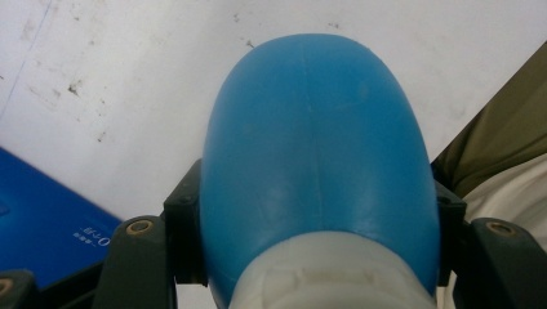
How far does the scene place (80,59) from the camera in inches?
8.23

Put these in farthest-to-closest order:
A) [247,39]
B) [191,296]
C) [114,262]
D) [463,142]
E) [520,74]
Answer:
[463,142], [520,74], [191,296], [247,39], [114,262]

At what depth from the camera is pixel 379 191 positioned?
0.066 metres

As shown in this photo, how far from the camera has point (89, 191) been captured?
0.779 ft

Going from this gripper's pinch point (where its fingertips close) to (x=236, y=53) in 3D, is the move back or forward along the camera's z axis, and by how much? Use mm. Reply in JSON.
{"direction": "forward", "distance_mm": 89}

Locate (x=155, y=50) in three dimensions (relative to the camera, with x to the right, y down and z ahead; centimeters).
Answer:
(-8.6, -7.6, 20.4)

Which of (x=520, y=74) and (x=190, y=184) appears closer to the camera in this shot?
(x=190, y=184)

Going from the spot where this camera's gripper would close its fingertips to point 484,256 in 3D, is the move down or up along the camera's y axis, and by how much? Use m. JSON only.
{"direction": "down", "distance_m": 0.017}

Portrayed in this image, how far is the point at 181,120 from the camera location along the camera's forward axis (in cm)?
21.6

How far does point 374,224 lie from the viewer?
63mm

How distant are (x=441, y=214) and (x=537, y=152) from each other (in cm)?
30.8

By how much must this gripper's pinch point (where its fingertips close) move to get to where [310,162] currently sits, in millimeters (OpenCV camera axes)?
(-1, -5, -44)

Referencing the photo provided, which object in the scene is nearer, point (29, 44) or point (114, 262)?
point (114, 262)

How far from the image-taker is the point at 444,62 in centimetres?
19.4

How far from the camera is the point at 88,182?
235 mm

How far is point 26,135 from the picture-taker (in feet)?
0.747

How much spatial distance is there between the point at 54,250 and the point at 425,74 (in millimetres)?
284

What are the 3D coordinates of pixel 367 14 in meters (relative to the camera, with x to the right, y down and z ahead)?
(0.065, -0.095, 0.189)

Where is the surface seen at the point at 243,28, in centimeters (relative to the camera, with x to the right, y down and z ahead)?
(-2.1, -8.9, 19.6)

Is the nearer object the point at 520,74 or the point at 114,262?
the point at 114,262

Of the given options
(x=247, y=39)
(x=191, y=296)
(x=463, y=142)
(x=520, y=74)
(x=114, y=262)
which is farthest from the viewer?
(x=463, y=142)

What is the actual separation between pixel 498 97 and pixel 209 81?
0.296 metres

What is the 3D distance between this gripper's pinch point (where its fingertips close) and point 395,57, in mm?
135

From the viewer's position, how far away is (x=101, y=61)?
208mm

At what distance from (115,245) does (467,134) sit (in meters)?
0.367

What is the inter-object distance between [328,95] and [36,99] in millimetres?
249

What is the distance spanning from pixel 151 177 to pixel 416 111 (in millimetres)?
213
